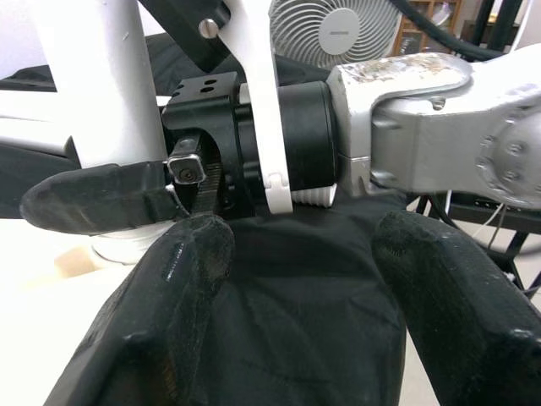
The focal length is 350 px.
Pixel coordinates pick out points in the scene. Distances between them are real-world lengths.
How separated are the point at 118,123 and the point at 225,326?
9.9 cm

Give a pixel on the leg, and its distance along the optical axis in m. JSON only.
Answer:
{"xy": [94, 68], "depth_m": 0.128}

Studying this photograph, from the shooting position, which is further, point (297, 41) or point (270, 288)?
point (297, 41)

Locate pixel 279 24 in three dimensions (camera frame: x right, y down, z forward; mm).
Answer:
(8, -295, 570)

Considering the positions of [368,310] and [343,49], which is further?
[343,49]

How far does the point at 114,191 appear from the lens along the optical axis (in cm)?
12.5

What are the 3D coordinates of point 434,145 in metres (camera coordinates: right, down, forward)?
(0.058, -0.021, 0.124)

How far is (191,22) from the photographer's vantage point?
0.110 metres

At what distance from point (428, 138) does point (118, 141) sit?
117 millimetres

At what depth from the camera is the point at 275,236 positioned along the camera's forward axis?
221 mm

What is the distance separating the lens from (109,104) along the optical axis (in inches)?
5.19

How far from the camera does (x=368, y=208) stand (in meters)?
0.256

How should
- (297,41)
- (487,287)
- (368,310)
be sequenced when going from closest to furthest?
(487,287) → (368,310) → (297,41)

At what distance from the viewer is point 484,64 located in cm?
12.8

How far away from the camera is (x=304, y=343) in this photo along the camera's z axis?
0.503 ft

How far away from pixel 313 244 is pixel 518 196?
114mm

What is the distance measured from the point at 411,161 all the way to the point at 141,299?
4.21 inches

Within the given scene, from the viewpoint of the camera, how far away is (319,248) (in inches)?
8.34
